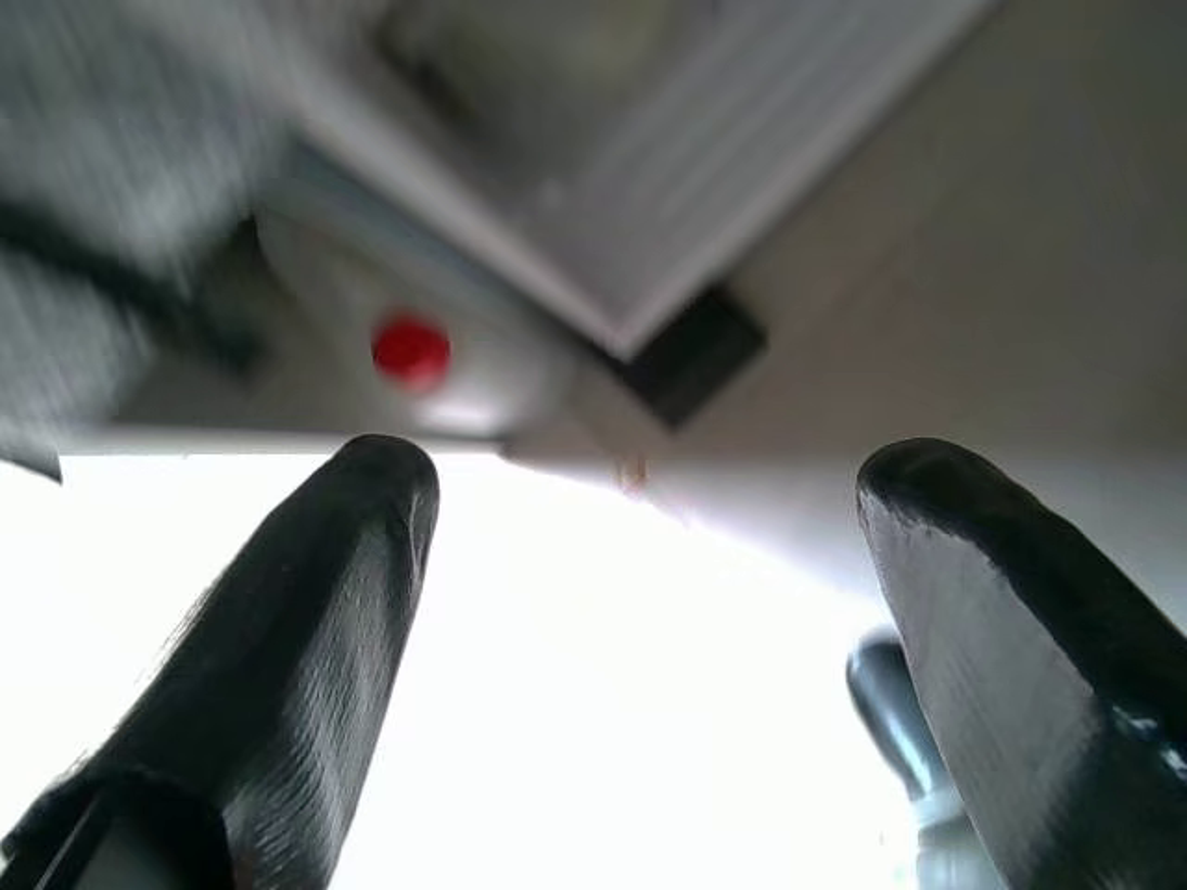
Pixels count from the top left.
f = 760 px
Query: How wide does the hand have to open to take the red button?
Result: My estimate is 47 millimeters.
